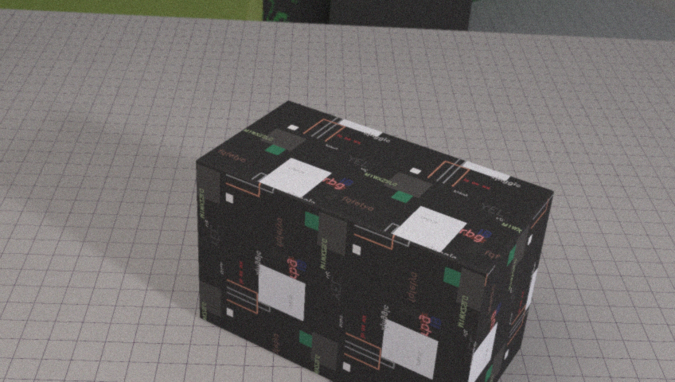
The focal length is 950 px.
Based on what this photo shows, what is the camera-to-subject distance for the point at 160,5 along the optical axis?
2.088m

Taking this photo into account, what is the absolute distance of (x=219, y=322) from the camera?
0.413m

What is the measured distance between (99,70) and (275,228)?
0.299 m

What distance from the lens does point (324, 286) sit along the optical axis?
1.210ft

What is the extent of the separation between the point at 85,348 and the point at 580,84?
0.391 meters

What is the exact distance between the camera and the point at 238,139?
390 mm

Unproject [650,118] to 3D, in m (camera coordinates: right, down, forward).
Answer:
(0.200, -0.046, 0.609)

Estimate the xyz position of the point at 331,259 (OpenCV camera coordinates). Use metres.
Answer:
(-0.002, 0.026, 0.360)

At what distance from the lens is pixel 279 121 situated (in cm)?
40.5

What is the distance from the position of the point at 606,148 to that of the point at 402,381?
0.869ft

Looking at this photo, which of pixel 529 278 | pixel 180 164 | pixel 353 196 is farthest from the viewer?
pixel 180 164

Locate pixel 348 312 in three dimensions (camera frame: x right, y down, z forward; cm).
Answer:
(0.4, 4.7, 36.8)

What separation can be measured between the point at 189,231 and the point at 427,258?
17.6 centimetres

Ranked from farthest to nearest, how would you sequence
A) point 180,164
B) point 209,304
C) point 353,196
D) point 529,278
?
point 180,164
point 209,304
point 529,278
point 353,196

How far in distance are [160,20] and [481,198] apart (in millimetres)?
402

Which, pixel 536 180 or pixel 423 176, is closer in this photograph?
pixel 423 176

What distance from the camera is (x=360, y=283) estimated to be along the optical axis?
357 millimetres

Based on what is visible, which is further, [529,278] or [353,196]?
[529,278]

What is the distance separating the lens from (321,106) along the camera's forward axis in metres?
0.597

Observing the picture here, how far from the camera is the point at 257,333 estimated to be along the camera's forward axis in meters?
0.403

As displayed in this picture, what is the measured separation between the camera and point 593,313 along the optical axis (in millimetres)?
439

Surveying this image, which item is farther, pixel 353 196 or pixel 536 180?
pixel 536 180

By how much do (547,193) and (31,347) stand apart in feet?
0.725
